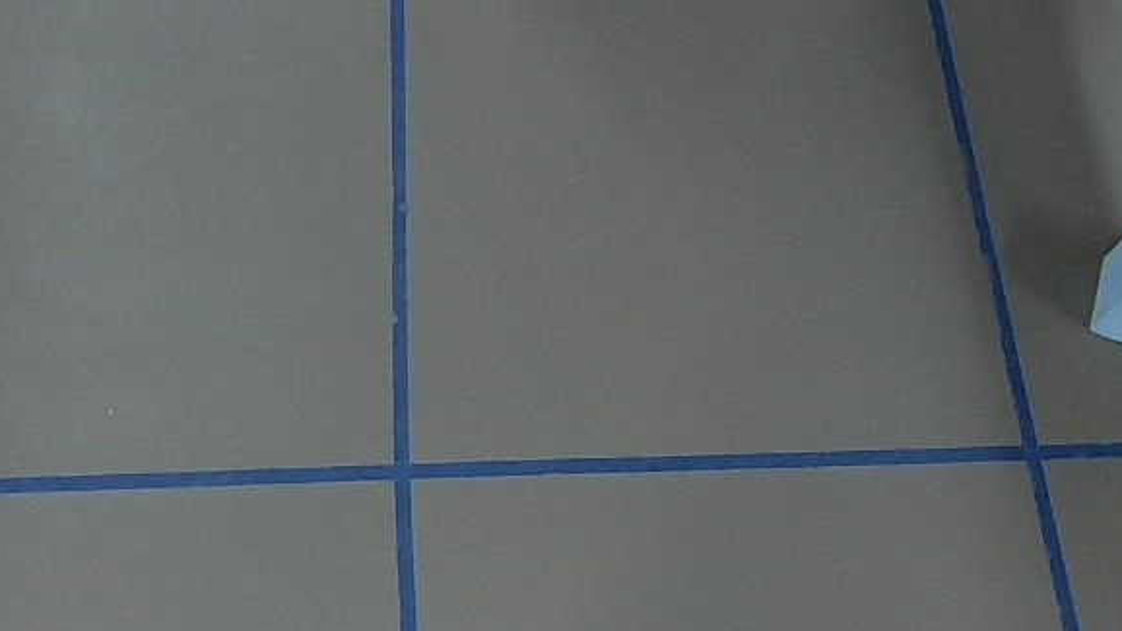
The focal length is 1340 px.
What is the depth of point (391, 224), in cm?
90.8
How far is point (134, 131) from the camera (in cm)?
92.3
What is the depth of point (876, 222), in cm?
92.6
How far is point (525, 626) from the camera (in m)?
0.794
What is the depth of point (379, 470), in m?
0.834
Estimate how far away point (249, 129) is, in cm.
92.5
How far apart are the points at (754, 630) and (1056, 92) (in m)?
0.463
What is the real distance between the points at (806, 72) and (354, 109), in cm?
32.7
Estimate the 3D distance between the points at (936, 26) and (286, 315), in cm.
52.8
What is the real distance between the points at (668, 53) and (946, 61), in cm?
20.4
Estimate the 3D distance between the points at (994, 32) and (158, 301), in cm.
63.5
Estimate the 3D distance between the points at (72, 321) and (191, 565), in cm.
18.3
